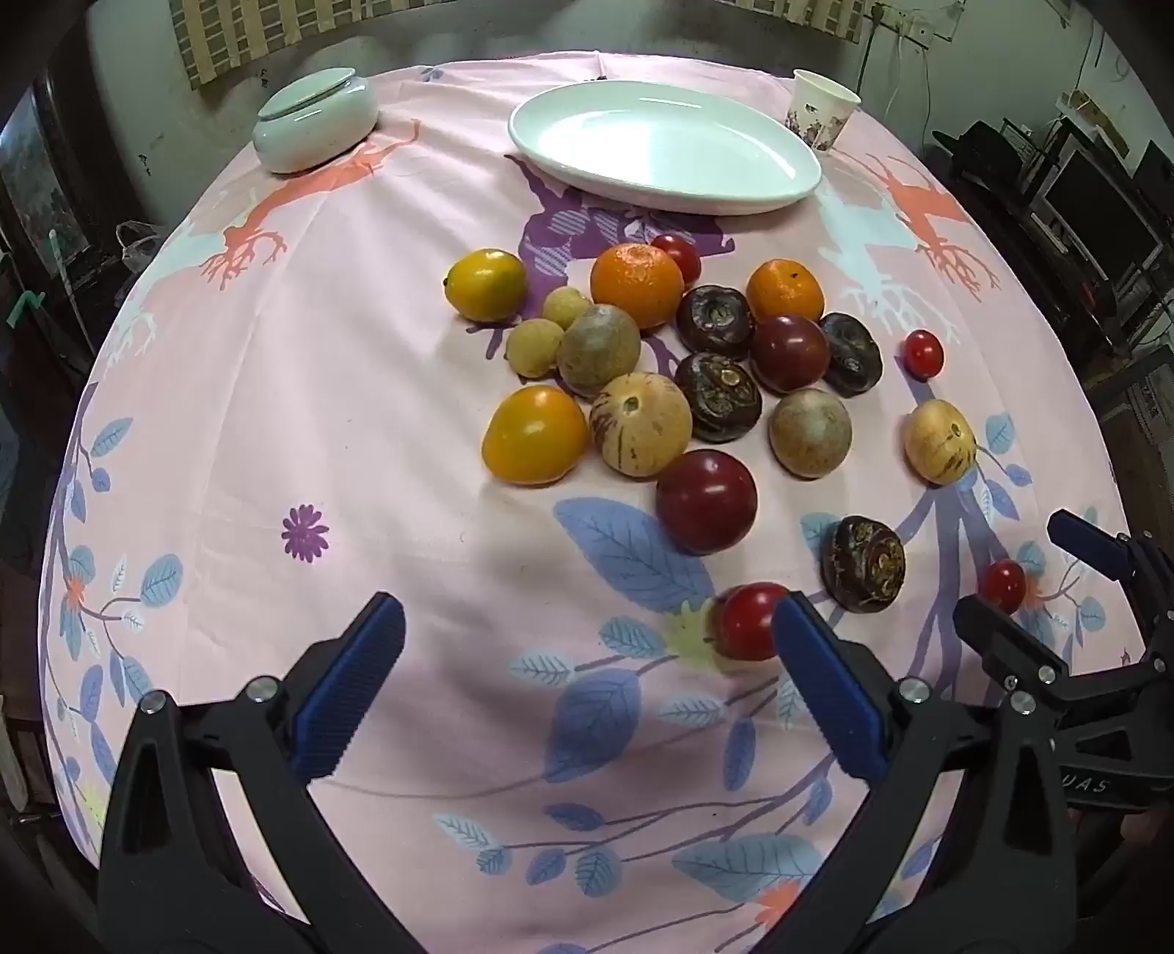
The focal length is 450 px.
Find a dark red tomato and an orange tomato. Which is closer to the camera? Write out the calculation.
Dark red tomato: pixel (679, 246), depth ≈ 22.6 cm
Orange tomato: pixel (536, 435), depth ≈ 16.9 cm
Compare the depths: 16.9 < 22.6
Closer to the camera: orange tomato
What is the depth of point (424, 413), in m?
0.20
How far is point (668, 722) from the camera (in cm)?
14.2
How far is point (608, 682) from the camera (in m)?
0.15
